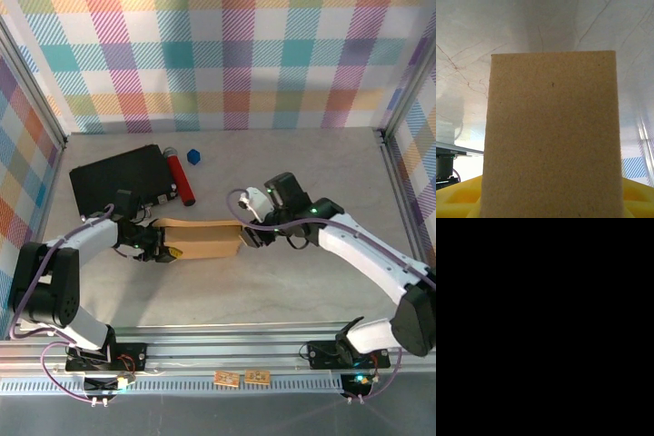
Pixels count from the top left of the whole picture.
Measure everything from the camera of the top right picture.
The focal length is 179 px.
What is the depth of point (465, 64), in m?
0.101
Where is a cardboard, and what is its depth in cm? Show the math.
Pixel: (551, 136)
Edges: (485, 134), (619, 134)
Span in pixels = 619 - 485 = 134 px
True span ≈ 4.4 cm
Distance = focal length · true span / span in pixels = 179 · 4.4 / 134 = 5.9 cm
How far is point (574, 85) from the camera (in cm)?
6.1
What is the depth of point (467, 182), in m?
0.073
